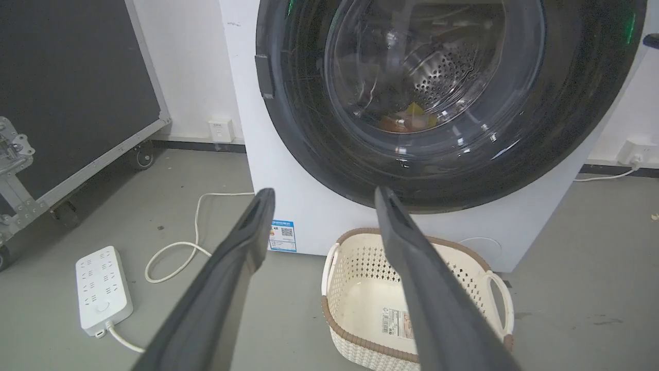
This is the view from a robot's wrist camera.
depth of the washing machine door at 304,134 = 0.423 m.
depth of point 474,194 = 0.427 m.
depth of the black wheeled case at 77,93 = 0.702 m.
